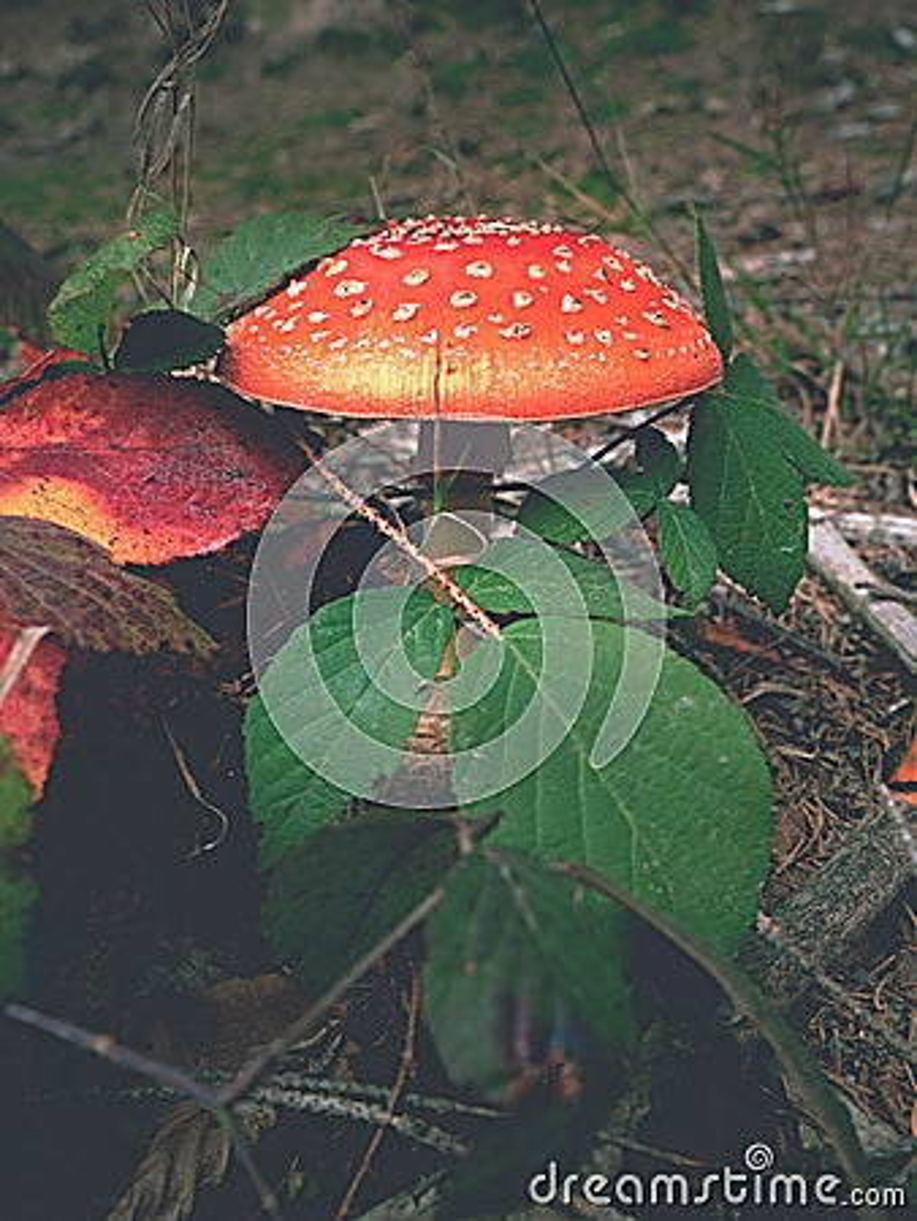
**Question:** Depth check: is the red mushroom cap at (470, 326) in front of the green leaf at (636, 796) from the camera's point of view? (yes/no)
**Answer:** No.

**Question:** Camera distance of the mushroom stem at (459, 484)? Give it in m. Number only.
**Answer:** 0.488

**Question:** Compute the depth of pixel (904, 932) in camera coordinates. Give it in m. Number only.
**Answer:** 0.446

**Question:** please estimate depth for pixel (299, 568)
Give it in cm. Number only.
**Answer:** 45.0

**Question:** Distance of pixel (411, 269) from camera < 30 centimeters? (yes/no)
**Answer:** No.

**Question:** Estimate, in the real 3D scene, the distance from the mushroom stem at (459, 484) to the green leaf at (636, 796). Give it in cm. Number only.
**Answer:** 14.4

